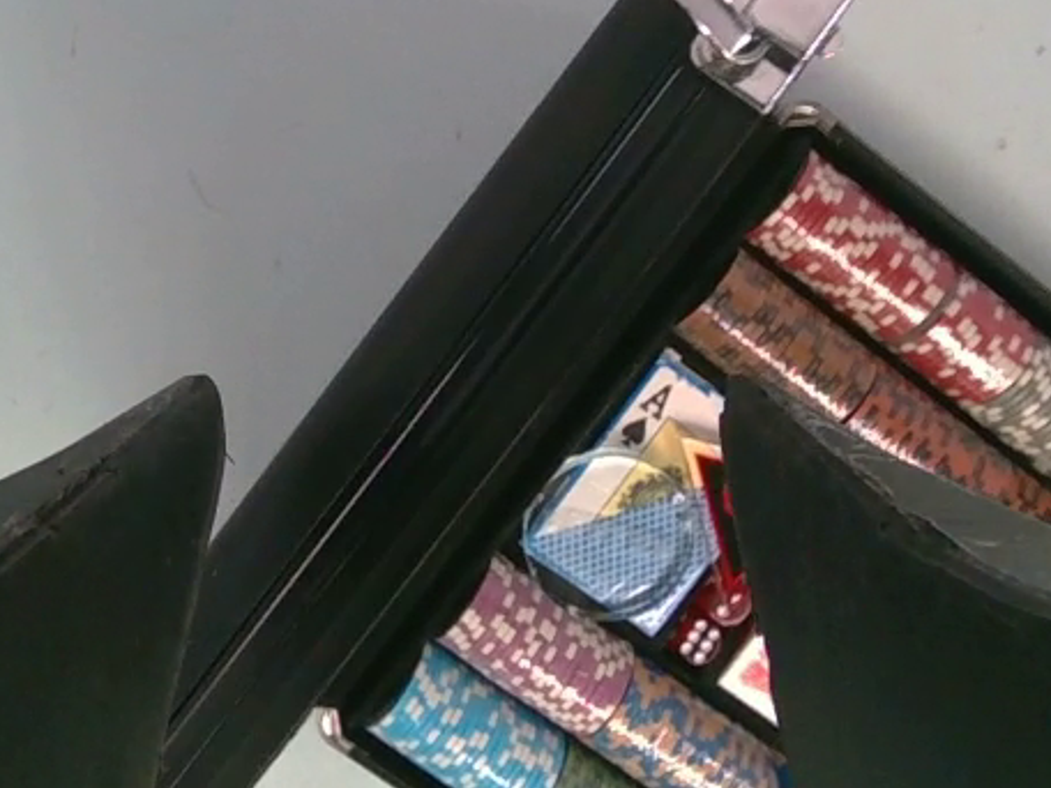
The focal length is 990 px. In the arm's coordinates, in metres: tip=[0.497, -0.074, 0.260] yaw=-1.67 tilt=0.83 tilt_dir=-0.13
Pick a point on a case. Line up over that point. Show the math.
Case: pixel (660, 150)
Going straight down, the gripper lands at: (468, 383)
Gap right in the image ≈ 0.030 m
Gap up in the image ≈ 0.036 m
Image right, in the arm's axes = (cos(yaw), sin(yaw)) = (cos(-1.67), sin(-1.67)) = (-0.099, -0.995)
Image up, in the arm's axes = (-sin(yaw), cos(yaw)) = (0.995, -0.099)
Move = gap right × image right + gap up × image up = 0.030 × (-0.099, -0.995) + 0.036 × (0.995, -0.099) = (0.033, -0.033) m
Target = tip + move = (0.497, -0.074) + (0.033, -0.033) = (0.530, -0.107) m
Length of the move = √(0.033² + (-0.033)²) = 0.047 m
Lined up before the move (within 0.02 m)? 0.047 ≥ 0.02, so no
